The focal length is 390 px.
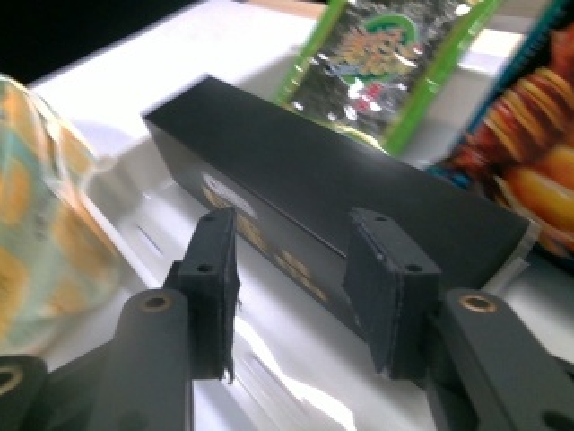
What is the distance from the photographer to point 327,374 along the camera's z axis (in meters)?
0.157

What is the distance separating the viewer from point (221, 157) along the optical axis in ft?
0.581

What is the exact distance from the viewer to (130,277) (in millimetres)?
207

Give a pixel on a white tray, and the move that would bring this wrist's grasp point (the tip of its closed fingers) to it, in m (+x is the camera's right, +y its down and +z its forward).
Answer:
(147, 216), offset (-0.087, -0.006, 0.126)

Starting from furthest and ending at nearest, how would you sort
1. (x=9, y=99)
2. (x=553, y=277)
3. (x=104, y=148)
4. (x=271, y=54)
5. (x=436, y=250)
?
(x=271, y=54) > (x=104, y=148) > (x=9, y=99) > (x=553, y=277) > (x=436, y=250)

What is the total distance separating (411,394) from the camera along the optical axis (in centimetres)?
14.7

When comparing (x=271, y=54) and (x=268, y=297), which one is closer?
(x=268, y=297)

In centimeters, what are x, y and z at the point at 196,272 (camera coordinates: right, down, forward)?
(-1.7, 1.1, 7.4)

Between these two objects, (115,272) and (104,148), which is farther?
(104,148)

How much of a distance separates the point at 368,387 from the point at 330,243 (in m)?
0.061

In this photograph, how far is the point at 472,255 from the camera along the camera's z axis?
0.122 m

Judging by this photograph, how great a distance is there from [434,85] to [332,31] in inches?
3.46

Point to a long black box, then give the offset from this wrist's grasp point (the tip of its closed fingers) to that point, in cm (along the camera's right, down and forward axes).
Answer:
[345, 180], offset (2.2, -2.0, 4.1)

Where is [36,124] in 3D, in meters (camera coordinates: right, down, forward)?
(-0.139, -0.050, 0.205)

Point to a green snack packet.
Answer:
[372,54]

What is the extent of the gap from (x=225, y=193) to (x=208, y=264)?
110mm

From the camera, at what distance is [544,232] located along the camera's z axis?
5.93 inches

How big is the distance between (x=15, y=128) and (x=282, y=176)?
5.58 inches

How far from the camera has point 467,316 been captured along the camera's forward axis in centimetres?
6.6

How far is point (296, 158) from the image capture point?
0.166 m
